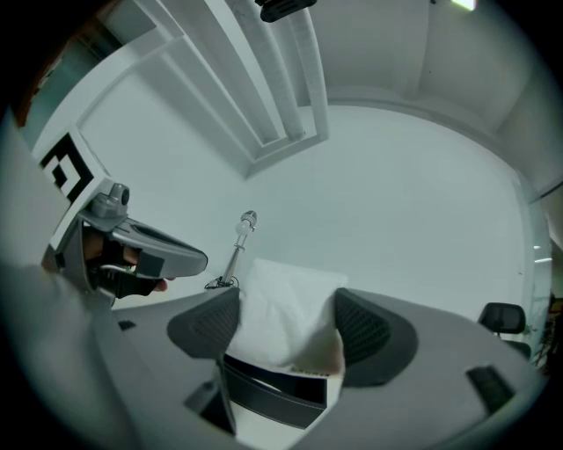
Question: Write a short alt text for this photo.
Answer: A fisheye view from a gripper holding a soft white item in a pale room, with another hand-held gripper to the left.

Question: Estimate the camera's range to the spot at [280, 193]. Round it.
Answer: Around 0.81 m.

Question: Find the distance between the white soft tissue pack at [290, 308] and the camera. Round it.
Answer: Around 0.09 m.

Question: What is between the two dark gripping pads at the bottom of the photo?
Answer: A soft white item is between the two dark pads.

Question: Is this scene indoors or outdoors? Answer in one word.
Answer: Indoors

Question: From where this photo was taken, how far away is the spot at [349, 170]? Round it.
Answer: Around 0.70 m.

